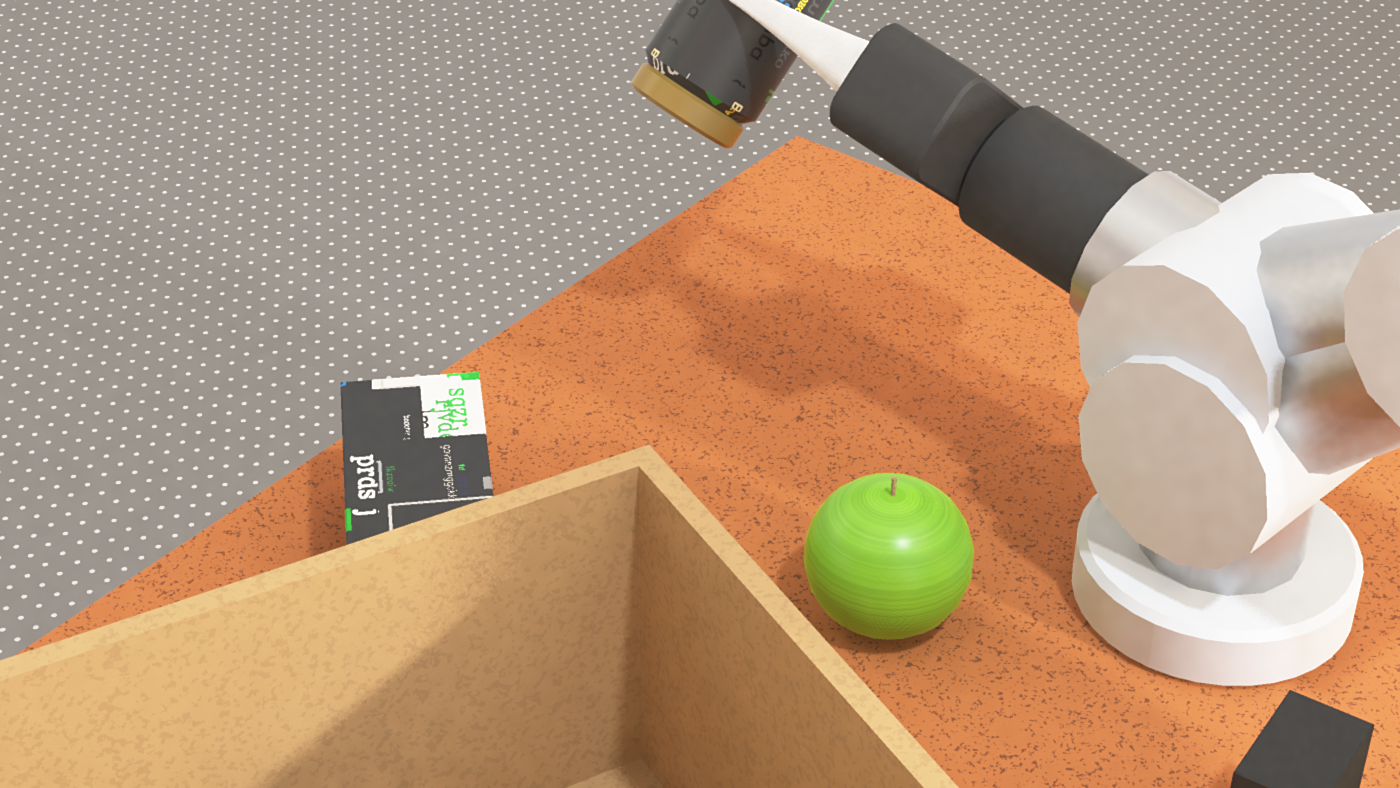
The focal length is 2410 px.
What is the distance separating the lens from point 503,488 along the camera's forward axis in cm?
125.1

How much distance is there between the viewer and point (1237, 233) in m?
1.07

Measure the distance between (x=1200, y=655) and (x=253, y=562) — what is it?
0.46 metres

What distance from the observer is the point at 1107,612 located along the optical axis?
1.15 meters

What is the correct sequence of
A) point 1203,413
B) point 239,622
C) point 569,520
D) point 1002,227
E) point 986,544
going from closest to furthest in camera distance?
point 239,622 → point 569,520 → point 1203,413 → point 1002,227 → point 986,544

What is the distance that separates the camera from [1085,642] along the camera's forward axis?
3.800 ft

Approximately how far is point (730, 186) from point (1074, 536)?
1.249 feet

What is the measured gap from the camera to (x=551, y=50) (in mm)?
3113

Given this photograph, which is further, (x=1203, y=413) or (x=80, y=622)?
(x=80, y=622)

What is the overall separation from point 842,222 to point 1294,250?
456 millimetres

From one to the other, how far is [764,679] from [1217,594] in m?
0.29

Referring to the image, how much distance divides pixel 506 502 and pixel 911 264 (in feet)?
1.69

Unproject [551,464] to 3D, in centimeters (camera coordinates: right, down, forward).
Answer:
(-7.8, 3.7, 126.7)

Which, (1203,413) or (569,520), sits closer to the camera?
(569,520)

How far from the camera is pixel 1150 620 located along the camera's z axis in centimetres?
112.4

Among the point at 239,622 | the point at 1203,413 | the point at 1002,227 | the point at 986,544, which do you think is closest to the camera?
the point at 239,622

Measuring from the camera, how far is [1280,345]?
104.1 centimetres

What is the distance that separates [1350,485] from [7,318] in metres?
1.74

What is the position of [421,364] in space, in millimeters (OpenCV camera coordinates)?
(-294, -31, 2544)

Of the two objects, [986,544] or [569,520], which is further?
[986,544]

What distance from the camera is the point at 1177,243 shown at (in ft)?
3.53

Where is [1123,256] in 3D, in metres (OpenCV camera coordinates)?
(0.193, -0.063, 1.097)

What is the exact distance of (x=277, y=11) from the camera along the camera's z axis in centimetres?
319.4
